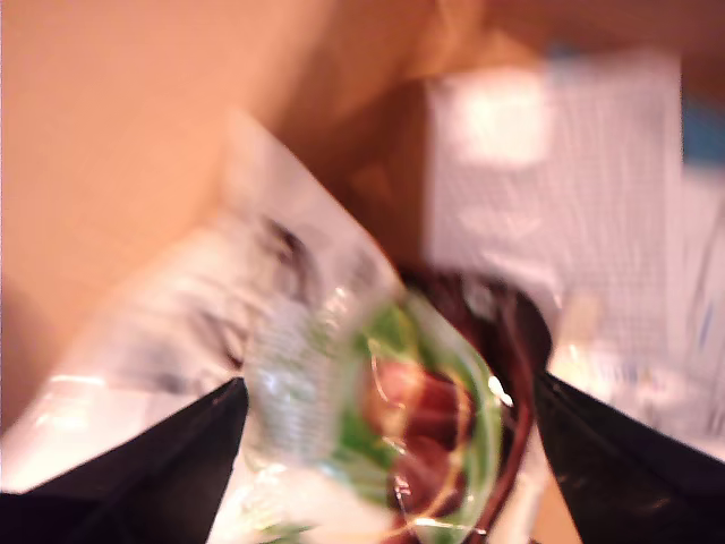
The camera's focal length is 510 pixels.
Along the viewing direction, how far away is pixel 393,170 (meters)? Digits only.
0.156
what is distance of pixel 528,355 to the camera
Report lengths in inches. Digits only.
5.3
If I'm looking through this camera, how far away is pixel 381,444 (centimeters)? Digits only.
12.2
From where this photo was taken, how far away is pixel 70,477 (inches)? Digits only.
3.3
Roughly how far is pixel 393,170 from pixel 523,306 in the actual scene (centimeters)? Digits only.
5.6
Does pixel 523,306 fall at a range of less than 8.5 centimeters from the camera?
no
